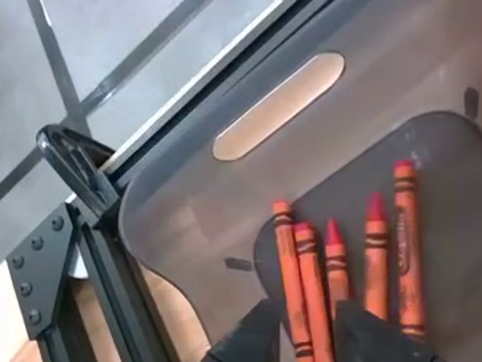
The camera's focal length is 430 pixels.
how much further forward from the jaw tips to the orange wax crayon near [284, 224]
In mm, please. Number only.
104
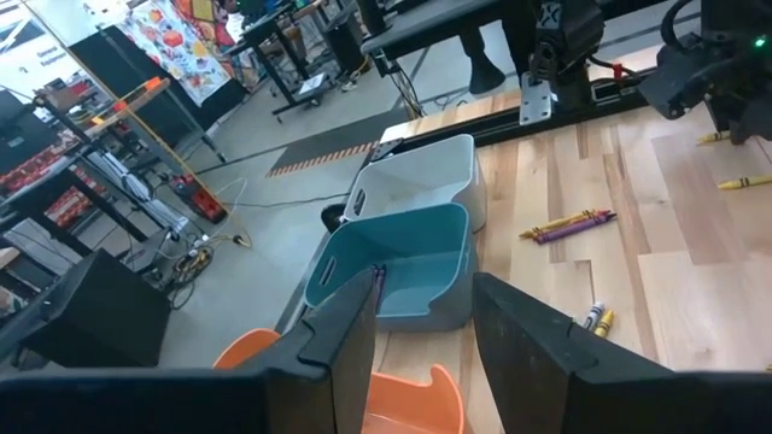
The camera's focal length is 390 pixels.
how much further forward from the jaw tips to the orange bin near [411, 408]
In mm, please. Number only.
181
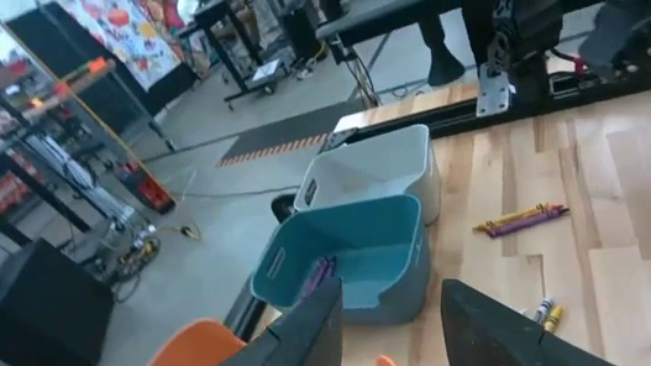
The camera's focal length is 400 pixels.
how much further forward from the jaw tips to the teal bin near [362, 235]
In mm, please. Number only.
403
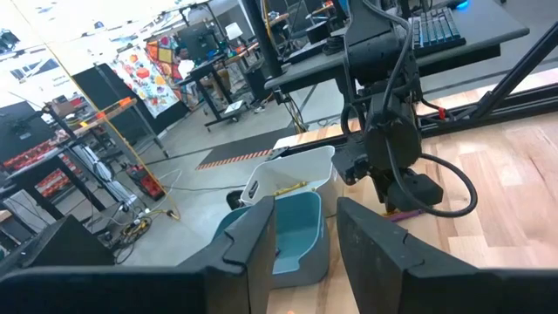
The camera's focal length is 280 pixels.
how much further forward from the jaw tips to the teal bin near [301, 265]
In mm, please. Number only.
221
